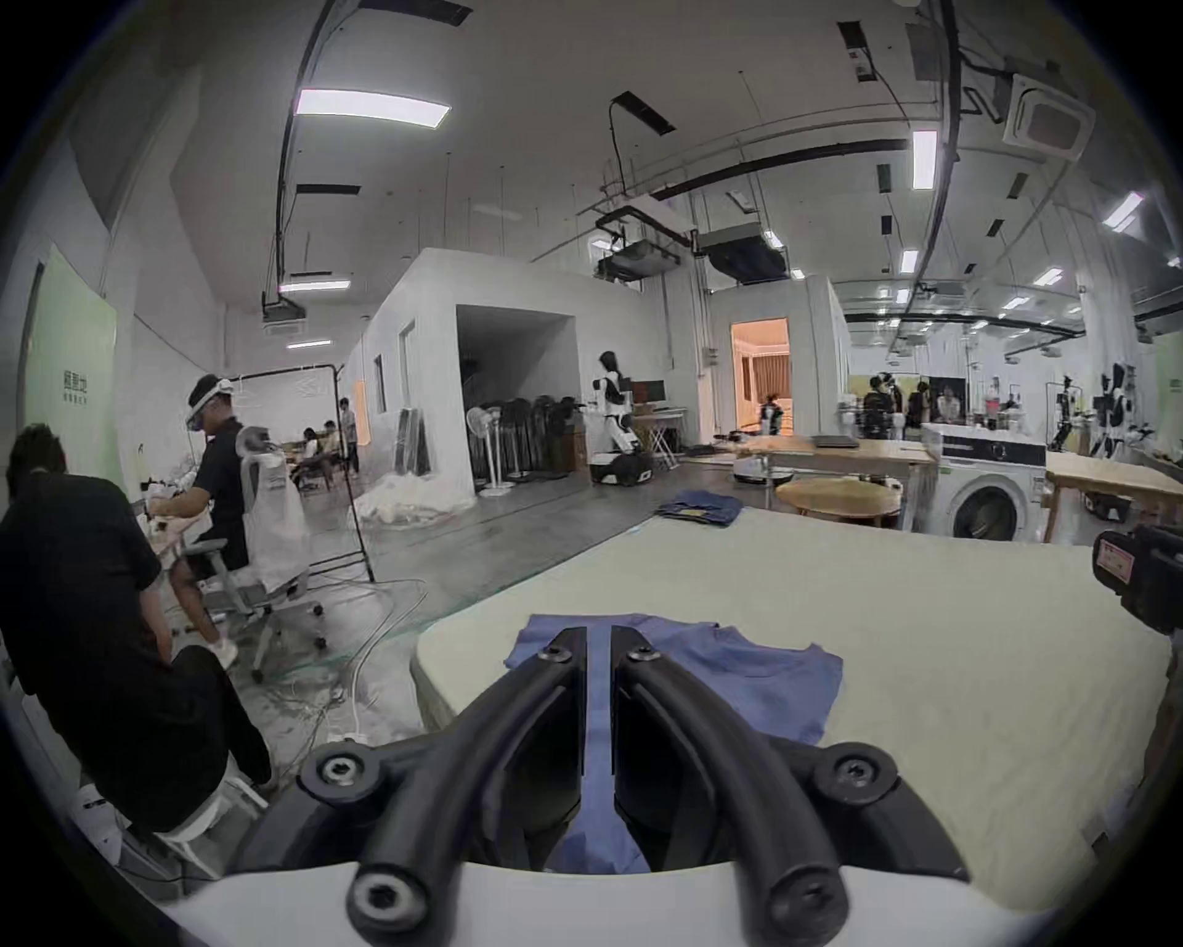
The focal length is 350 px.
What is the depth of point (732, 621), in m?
0.572
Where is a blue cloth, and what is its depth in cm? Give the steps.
Location: (692, 504)
Opposite edges: (670, 501), (739, 513)
Size in pixels = √((739 - 670)² + (513 - 501)²) = 70 px
Physical size ≈ 23.9 cm
Depth = focal length · physical size / size in pixels = 350 · 23.9 / 70 = 119.5 cm
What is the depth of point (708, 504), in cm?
115.6
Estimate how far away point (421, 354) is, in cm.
355.6
